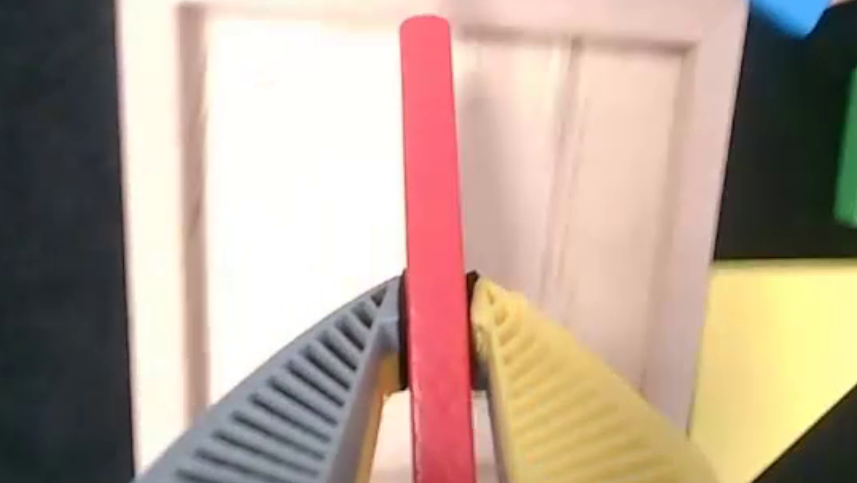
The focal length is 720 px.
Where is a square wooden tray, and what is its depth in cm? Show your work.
Position in the image: (258, 56)
Opposite edges: (124, 205), (720, 187)
Size in pixels = √((720 − 124)² + (205 − 187)²) = 596 px
Physical size ≈ 12.8 cm
Distance from the camera = focal length × physical size ÷ size in pixels = 720 × 12.8 ÷ 596 = 15.5 cm
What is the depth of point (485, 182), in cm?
15.9
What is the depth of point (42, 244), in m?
0.150
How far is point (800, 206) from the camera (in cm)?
17.1
